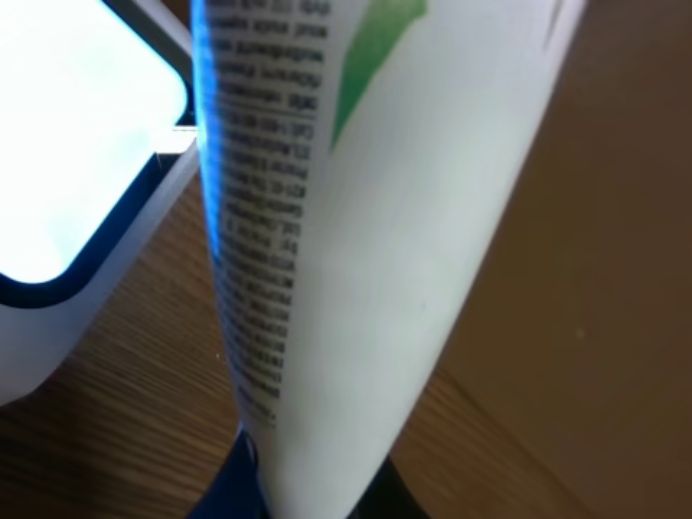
closest to cam between point column 146, row 400 and point column 568, row 359?
Point column 146, row 400.
Distance to point column 485, row 394 exceeds distance to point column 147, row 387 by how much, in inches?
8.6 inches.
Which is the more distant of point column 19, row 348 and point column 599, row 394?
Point column 599, row 394.
what depth is point column 535, row 480 at
Report lengths in inches.
18.7 inches.
So how far is point column 146, row 400 from point column 485, row 394, in inches?
12.1 inches.
I need the actual distance from point column 147, row 387 to point column 535, row 480, not the on-screen one. Report lengths in inches.
16.6 inches.
distance from point column 568, row 359 to point column 599, row 394, in inches?
2.2 inches.
